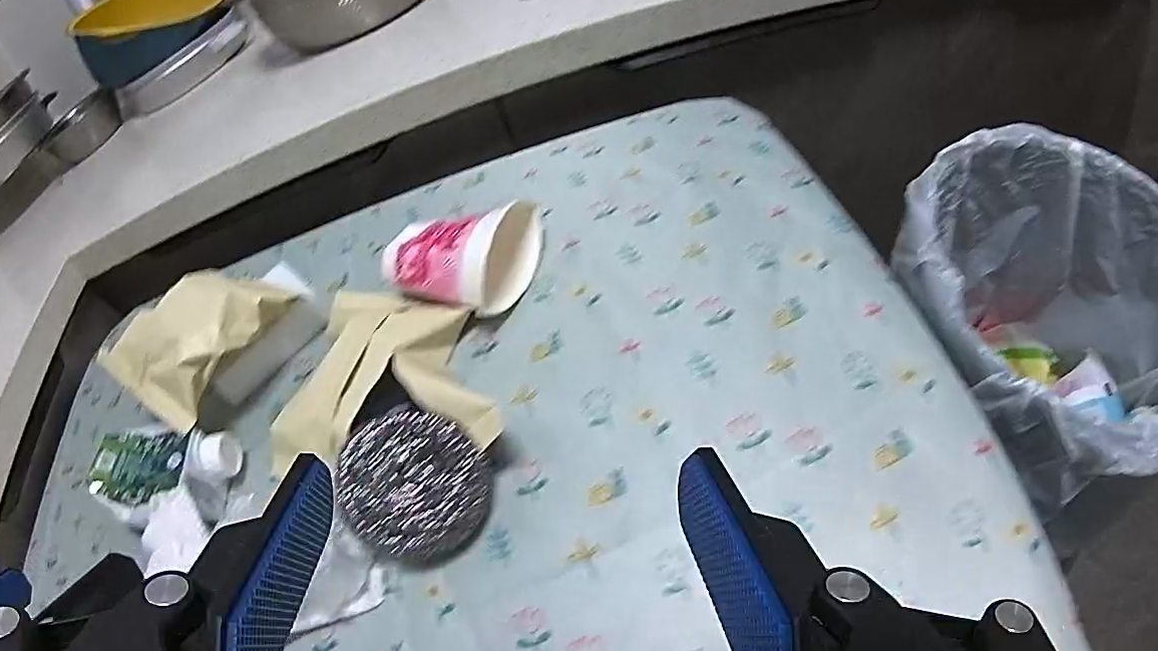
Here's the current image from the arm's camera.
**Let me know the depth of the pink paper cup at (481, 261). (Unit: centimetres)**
Estimated at 35.7 centimetres.

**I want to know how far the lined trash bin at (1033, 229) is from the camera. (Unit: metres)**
0.358 metres or so.

